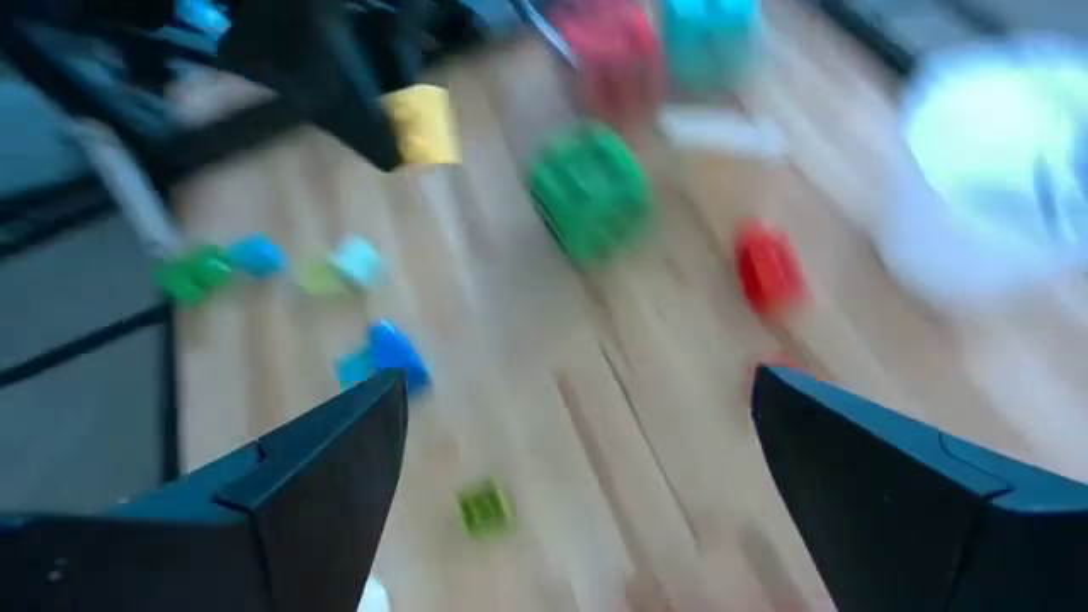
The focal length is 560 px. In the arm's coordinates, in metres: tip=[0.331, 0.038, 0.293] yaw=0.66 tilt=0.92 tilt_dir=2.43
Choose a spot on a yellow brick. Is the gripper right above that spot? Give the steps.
Yellow brick: at (417, 104)
Where the gripper would land: (673, 560)
Offset right in the image ~ -0.072 m
Offset up in the image ~ 0.146 m
Image right, in the arm's axes = (cos(yaw), sin(yaw)) = (cos(0.66), sin(0.66)) = (0.790, 0.613)
Image up, in the arm's axes = (-sin(yaw), cos(yaw)) = (-0.613, 0.790)
Move = offset right * image right + offset up * image up = -0.072 * (0.790, 0.613) + 0.146 * (-0.613, 0.790) = (-0.146, 0.071) m
Target = tip + move = (0.331, 0.038) + (-0.146, 0.071) = (0.185, 0.109) m
Length of the move = sqrt((-0.146)**2 + 0.071**2) = 0.162 m
Lined up (within 0.02 m)? 0.162 >= 0.02, so no
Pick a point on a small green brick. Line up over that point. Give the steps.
Small green brick: at (481, 500)
Where the gripper would land: (673, 560)
Offset right in the image ~ -0.125 m
Offset up in the image ~ 0.038 m
Image right, in the arm's axes = (cos(yaw), sin(yaw)) = (cos(0.66), sin(0.66)) = (0.790, 0.613)
Image up, in the arm's axes = (-sin(yaw), cos(yaw)) = (-0.613, 0.790)
Move = offset right * image right + offset up * image up = -0.125 * (0.790, 0.613) + 0.038 * (-0.613, 0.790) = (-0.122, -0.047) m
Target = tip + move = (0.331, 0.038) + (-0.122, -0.047) = (0.209, -0.009) m
Length of the move = sqrt((-0.122)**2 + (-0.047)**2) = 0.131 m
Lined up already (within 0.02 m)? 0.131 >= 0.02, so no
